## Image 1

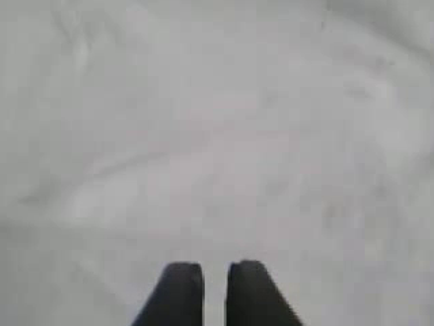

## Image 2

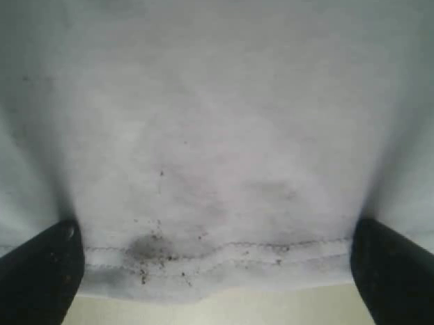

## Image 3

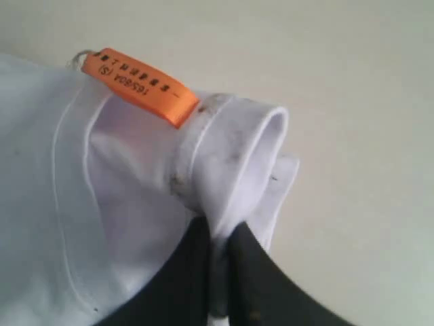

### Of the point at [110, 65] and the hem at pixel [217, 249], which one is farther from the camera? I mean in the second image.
the hem at pixel [217, 249]

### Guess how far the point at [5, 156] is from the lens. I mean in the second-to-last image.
0.110 m

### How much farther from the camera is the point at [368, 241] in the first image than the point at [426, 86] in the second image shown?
0.087 m

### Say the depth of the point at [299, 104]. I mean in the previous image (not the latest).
0.101 m

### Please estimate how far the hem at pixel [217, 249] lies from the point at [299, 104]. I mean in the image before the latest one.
0.058 m

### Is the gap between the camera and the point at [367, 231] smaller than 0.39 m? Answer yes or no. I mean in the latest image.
yes

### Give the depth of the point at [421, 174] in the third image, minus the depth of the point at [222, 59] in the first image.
0.037 m

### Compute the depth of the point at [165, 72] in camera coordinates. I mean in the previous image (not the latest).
0.098 m

